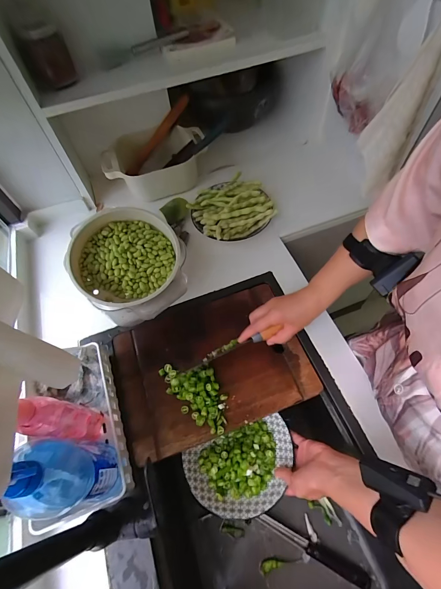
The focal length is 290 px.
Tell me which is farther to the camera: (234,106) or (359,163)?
(359,163)

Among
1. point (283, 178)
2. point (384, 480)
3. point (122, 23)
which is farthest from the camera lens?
point (283, 178)

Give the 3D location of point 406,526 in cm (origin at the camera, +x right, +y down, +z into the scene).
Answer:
(19.4, 24.3, 30.1)

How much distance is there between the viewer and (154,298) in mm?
562

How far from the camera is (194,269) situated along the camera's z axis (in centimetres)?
85.3

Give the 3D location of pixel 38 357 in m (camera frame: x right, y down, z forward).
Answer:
(-0.213, 0.073, 0.337)

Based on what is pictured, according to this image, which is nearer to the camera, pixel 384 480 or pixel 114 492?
pixel 384 480

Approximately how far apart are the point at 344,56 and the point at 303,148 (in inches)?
10.31

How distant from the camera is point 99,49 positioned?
2.073 ft

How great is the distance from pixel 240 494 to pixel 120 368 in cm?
32.8

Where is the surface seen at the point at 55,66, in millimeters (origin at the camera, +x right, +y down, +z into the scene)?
(-335, -464, 586)

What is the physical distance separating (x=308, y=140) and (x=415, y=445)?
898 millimetres

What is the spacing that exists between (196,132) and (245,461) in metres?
0.85

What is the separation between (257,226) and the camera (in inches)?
27.89

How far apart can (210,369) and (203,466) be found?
18.0 centimetres

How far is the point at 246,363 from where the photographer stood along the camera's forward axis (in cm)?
57.9

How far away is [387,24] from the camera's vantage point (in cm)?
58.2

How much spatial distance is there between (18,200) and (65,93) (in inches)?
11.29

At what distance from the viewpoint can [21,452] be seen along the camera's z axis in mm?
370

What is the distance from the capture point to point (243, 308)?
2.106ft

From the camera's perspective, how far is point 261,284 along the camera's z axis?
0.66 m

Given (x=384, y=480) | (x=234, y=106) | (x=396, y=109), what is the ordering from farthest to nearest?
1. (x=234, y=106)
2. (x=396, y=109)
3. (x=384, y=480)

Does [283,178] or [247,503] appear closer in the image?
[247,503]
